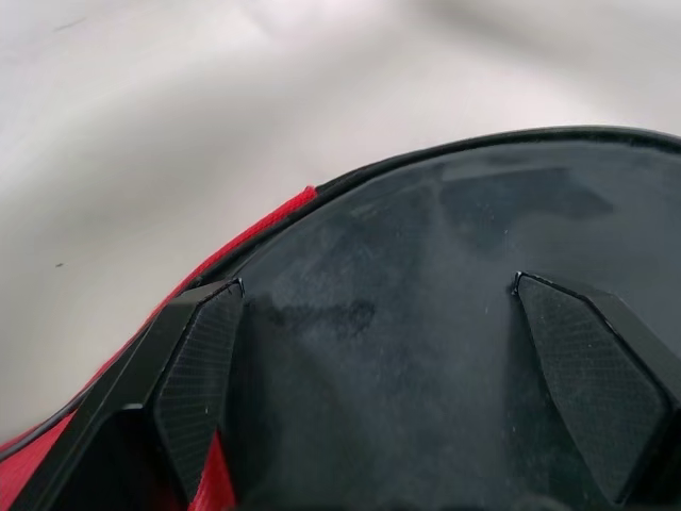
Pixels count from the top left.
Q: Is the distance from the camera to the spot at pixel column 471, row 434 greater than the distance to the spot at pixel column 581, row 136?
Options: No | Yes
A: No
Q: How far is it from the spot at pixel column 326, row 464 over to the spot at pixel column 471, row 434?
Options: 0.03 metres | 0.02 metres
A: 0.03 metres
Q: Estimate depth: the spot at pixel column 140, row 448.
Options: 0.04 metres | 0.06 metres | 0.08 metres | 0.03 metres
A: 0.06 metres
